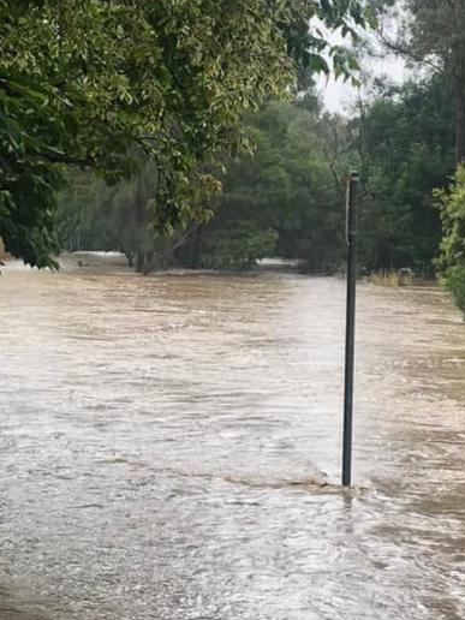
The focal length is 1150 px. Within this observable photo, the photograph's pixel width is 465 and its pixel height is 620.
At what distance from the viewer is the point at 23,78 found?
9.76ft

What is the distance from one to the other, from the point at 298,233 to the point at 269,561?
173ft

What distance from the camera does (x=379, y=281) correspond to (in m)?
50.3

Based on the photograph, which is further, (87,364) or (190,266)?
(190,266)

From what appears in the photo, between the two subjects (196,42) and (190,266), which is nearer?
(196,42)

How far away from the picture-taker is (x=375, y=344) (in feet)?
78.5

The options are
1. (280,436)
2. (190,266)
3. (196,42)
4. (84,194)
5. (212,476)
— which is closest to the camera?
(196,42)

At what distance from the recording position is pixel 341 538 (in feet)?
26.9

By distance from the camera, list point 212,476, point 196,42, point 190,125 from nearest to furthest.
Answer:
1. point 196,42
2. point 190,125
3. point 212,476

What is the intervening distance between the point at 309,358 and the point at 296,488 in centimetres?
1075

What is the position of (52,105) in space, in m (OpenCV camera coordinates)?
(-1.08, -1.22, 6.82)

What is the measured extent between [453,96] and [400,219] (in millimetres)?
6197

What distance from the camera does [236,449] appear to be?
11.5 meters

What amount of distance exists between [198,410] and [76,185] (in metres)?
30.8

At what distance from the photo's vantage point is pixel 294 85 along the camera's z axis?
7.80 metres

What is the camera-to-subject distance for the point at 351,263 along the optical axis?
945 cm

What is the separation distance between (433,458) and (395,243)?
4207cm

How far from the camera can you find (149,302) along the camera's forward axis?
1395 inches

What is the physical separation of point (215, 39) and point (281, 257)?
54.4 metres

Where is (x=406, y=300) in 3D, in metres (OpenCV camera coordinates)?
(5.94, -0.31, 39.09)

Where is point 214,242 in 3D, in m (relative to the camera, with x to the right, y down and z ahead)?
(-0.89, -3.37, 56.85)

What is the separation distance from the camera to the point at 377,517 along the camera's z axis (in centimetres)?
889

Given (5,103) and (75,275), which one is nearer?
(5,103)
